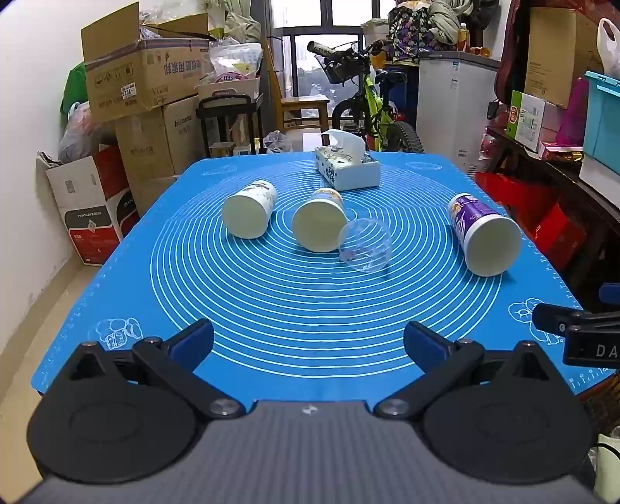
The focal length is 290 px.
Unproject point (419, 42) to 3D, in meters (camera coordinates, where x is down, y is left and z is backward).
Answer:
(-1.499, -0.768, -1.539)

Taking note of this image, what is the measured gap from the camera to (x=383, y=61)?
192.6 centimetres

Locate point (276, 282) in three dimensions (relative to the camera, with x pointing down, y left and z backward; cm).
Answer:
(3.3, 4.0, -33.1)

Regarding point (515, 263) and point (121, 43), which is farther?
point (121, 43)

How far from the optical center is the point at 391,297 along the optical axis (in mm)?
303

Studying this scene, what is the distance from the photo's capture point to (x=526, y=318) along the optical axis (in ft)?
0.844

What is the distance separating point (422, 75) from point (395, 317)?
190.0 centimetres

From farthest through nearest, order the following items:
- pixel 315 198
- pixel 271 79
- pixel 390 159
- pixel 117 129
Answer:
pixel 271 79
pixel 117 129
pixel 390 159
pixel 315 198

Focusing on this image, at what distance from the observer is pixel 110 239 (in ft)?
3.204

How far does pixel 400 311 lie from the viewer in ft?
0.936

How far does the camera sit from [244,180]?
582 millimetres

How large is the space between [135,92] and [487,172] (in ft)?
4.733

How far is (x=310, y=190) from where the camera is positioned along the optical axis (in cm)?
53.0

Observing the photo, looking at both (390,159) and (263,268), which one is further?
(390,159)

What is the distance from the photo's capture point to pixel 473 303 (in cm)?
28.6

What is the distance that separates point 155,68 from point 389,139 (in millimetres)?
869

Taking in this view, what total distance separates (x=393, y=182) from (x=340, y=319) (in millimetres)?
364

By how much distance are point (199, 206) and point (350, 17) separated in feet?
9.992

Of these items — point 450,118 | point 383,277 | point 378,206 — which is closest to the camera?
point 383,277

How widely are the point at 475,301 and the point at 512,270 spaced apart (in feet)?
0.327

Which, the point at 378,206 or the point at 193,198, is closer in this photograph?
the point at 378,206

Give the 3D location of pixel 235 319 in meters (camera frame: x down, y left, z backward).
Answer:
(0.067, 0.078, -0.287)

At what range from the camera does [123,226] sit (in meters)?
0.981
